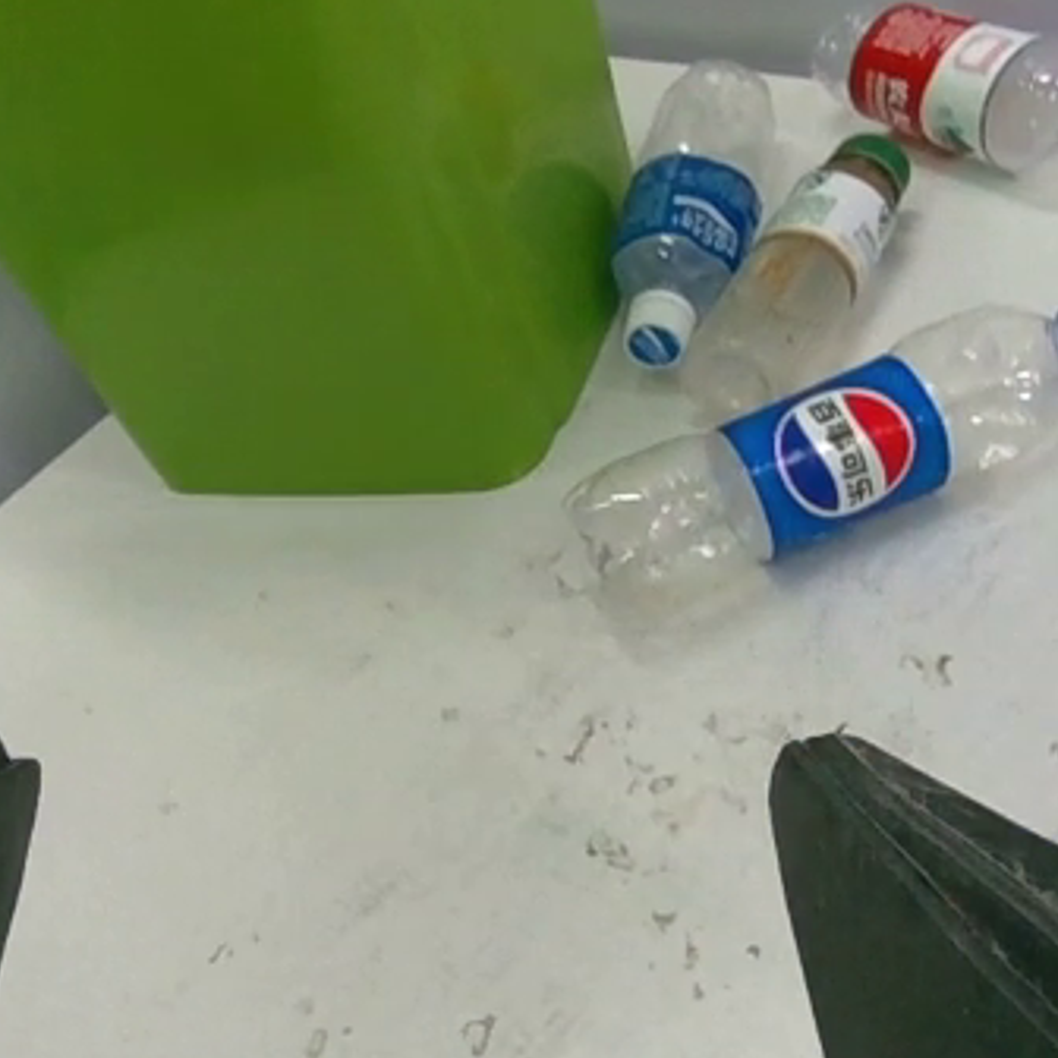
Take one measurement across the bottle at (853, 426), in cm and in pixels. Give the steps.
Physical size ≈ 5.2 cm
Edges: (834, 380), (887, 505)
Apparent size = √((887 - 834)² + (505 - 380)²) = 136 px
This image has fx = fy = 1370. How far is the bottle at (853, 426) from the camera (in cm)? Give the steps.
Distance = focal length × physical size / apparent size = 1370 × 5.2 / 136 = 52.4 cm
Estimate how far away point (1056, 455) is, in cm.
54.1
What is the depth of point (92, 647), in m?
0.676
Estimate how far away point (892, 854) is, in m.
0.113
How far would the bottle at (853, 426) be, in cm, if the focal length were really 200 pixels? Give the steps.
Distance = focal length × physical size / apparent size = 200 × 5.2 / 136 = 7.6 cm
